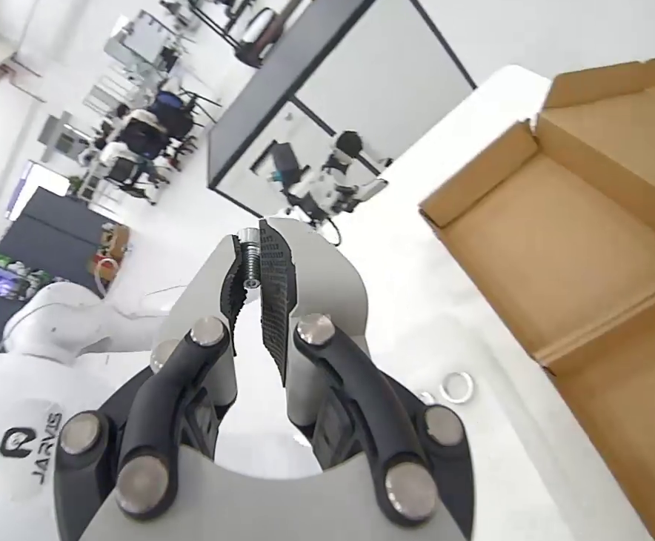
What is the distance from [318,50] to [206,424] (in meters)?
0.98

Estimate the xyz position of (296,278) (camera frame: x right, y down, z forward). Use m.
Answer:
(-0.010, 0.003, 0.100)

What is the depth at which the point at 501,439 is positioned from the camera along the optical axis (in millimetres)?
493

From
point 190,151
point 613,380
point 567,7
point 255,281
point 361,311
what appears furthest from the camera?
point 190,151

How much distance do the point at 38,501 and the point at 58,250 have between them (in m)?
4.67

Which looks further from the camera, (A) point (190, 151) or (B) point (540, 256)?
(A) point (190, 151)

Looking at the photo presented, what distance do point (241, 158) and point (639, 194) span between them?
0.87 metres

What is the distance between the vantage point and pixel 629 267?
1.548ft

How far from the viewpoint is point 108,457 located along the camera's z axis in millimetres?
63

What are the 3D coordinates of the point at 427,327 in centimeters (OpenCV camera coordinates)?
(15.9, 9.8, 62.7)

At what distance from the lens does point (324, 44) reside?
0.85 m

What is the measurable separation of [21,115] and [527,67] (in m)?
6.89

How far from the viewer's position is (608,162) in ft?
1.57

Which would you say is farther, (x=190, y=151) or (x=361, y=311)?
(x=190, y=151)

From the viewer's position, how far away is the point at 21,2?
4.51 m

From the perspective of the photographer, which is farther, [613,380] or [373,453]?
[613,380]

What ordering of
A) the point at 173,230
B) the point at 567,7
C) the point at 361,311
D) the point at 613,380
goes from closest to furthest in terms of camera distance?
the point at 361,311 → the point at 613,380 → the point at 567,7 → the point at 173,230

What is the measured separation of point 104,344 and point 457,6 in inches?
99.15

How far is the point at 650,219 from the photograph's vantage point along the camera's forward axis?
0.46m

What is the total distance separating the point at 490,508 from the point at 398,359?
239 mm

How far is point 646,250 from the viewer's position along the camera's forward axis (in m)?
0.47

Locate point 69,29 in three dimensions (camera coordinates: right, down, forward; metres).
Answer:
(-3.957, -3.681, 4.577)

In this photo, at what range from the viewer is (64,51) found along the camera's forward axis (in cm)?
474.2
